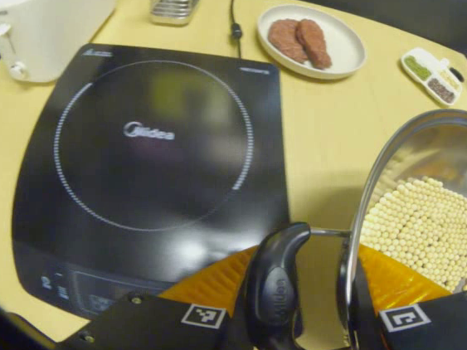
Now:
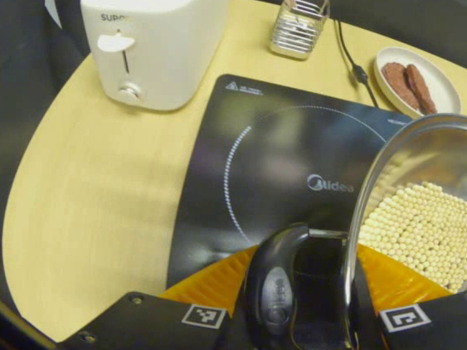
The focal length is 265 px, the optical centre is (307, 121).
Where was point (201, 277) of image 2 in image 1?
on the gripper
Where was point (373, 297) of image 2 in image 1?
on the gripper
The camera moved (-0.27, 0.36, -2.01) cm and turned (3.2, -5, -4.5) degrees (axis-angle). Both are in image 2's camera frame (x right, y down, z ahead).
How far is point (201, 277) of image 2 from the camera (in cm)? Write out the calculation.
Match in image 1: it moves with the camera, so can't triangulate
Estimated depth ≈ 9.1 cm
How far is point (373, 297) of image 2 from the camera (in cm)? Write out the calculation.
Match in image 1: it moves with the camera, so can't triangulate
Estimated depth ≈ 8.1 cm
